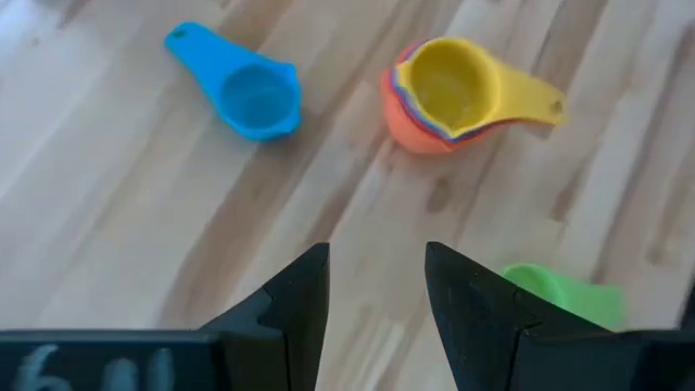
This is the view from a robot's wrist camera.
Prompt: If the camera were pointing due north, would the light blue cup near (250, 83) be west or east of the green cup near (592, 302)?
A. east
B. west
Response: B.

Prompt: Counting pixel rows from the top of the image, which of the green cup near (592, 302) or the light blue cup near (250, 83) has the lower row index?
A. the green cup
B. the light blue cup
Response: B.

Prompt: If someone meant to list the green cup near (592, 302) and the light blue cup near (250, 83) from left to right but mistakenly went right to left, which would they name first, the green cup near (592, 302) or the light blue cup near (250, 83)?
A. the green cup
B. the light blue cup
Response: A.

